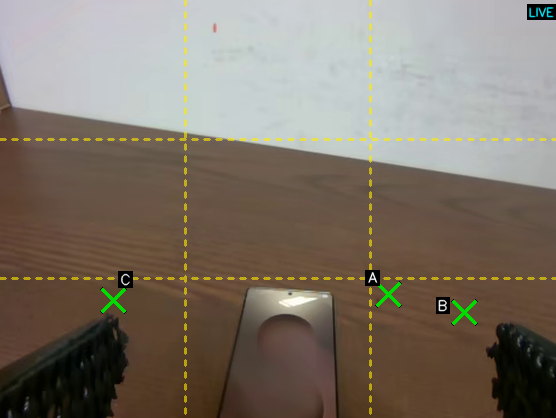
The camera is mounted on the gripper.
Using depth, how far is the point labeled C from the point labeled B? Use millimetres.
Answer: 306 millimeters
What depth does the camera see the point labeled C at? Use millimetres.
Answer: 324 millimeters
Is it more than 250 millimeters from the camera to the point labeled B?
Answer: yep
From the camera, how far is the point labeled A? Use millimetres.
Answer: 348 millimeters
